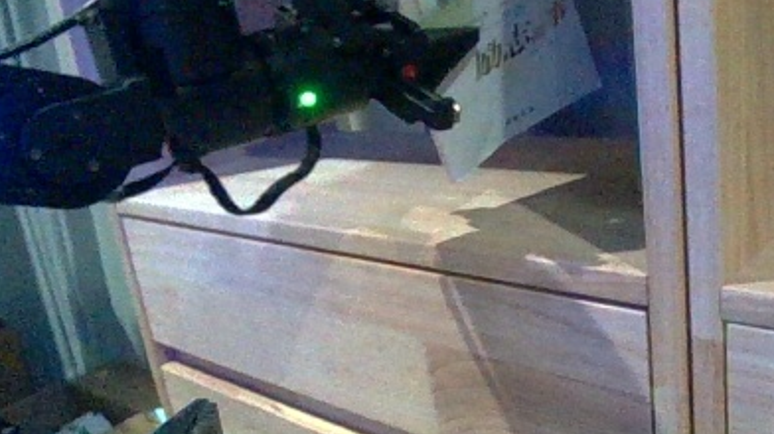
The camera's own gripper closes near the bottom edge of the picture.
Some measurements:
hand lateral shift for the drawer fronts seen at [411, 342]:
Left by 5.0cm
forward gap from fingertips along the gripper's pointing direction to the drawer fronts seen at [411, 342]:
35.9cm
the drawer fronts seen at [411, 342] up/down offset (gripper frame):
Down by 25.2cm
